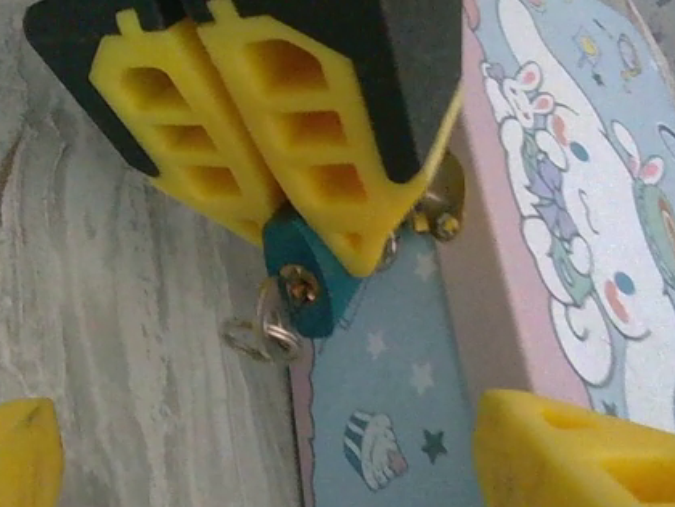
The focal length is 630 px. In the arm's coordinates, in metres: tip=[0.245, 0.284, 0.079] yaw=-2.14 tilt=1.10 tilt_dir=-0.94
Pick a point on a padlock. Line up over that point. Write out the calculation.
Padlock: at (307, 276)
Spot straight below the gripper: (108, 471)
Error right in the picture ≈ 0.014 m
Error up in the picture ≈ 0.029 m
Picture right, in the arm's axes = (cos(yaw), sin(yaw)) = (cos(-2.14), sin(-2.14)) = (-0.539, -0.842)
Picture up, in the arm's axes = (-sin(yaw), cos(yaw)) = (0.842, -0.539)
Move = error right × picture right + error up × picture up = 0.014 × (-0.539, -0.842) + 0.029 × (0.842, -0.539) = (0.017, -0.027) m
Goal = tip + move = (0.245, 0.284) + (0.017, -0.027) = (0.262, 0.257) m
Distance to move = √(0.017² + (-0.027)²) = 0.032 m
Lined up already (within 0.02 m)? 0.032 ≥ 0.02, so no
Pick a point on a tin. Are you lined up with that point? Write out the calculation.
Tin: at (580, 203)
Spot straight below the gripper: (108, 471)
Error right in the picture ≈ 0.082 m
Error up in the picture ≈ 0.055 m
Picture right, in the arm's axes = (cos(yaw), sin(yaw)) = (cos(-2.14), sin(-2.14)) = (-0.539, -0.842)
Picture up, in the arm's axes = (-sin(yaw), cos(yaw)) = (0.842, -0.539)
Move = error right × picture right + error up × picture up = 0.082 × (-0.539, -0.842) + 0.055 × (0.842, -0.539) = (0.002, -0.099) m
Goal = tip + move = (0.245, 0.284) + (0.002, -0.099) = (0.247, 0.185) m
Distance to move = √(0.002² + (-0.099)²) = 0.099 m
Lined up (within 0.02 m)? 0.099 ≥ 0.02, so no
